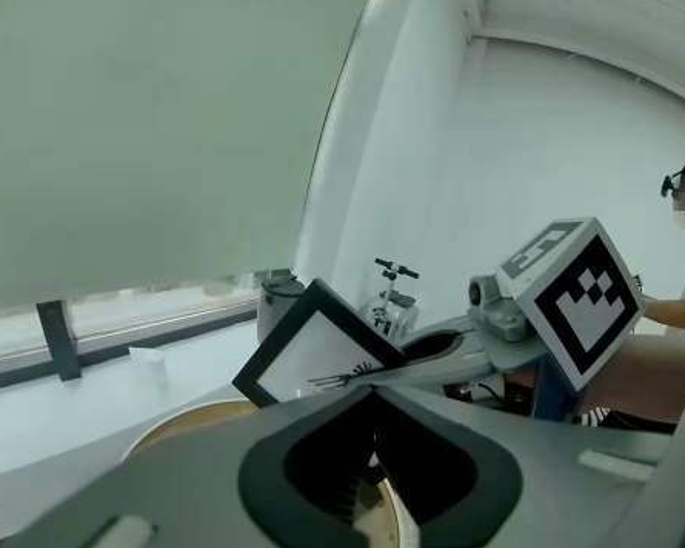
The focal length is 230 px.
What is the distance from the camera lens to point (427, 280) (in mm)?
1854

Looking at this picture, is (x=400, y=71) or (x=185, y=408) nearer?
(x=185, y=408)

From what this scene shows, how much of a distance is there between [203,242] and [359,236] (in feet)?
2.171

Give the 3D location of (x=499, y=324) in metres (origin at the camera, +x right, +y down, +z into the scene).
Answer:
(0.090, 0.029, 0.114)

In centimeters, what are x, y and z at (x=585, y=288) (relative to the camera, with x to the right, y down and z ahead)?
(11.4, 0.7, 7.6)

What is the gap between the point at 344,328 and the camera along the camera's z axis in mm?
161

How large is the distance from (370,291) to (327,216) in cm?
61.4

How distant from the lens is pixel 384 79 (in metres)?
0.800

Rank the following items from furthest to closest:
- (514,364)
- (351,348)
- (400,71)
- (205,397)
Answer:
(400,71), (205,397), (351,348), (514,364)

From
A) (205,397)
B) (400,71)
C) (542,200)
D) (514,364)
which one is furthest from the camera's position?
(542,200)

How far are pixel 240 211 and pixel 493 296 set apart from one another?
0.858 metres

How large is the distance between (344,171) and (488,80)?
168.5 cm

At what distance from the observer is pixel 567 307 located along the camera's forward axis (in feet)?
0.257

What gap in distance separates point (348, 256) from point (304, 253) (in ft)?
0.698

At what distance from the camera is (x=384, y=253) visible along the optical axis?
4.579ft

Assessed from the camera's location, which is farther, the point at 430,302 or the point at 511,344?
the point at 430,302

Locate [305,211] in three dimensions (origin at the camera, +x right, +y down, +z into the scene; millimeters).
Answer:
(-175, -289, 1067)

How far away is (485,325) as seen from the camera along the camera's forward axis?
131mm

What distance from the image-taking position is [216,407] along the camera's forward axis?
58.2 cm

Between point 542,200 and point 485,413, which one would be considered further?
point 542,200

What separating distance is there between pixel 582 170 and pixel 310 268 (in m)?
2.058

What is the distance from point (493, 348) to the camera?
0.365 feet

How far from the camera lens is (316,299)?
16.4cm
